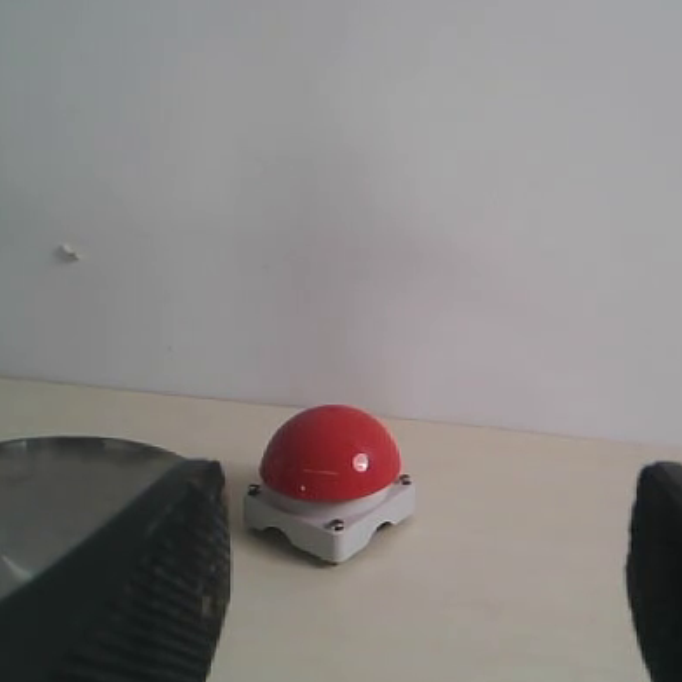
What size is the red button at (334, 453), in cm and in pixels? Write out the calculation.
Physical size ≈ 8.5 cm
Edge pixels: (264, 453), (398, 453)
Size in the image = 398 − 264 = 134 px
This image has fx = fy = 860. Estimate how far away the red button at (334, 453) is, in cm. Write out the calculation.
Depth = focal length × physical size ÷ size in the image = 860 × 8.5 ÷ 134 = 54.6 cm
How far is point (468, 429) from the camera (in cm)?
70.8
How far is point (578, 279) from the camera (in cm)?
66.4
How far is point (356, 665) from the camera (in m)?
0.439
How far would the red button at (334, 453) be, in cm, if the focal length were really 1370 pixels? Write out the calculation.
Depth = focal length × physical size ÷ size in the image = 1370 × 8.5 ÷ 134 = 86.9 cm
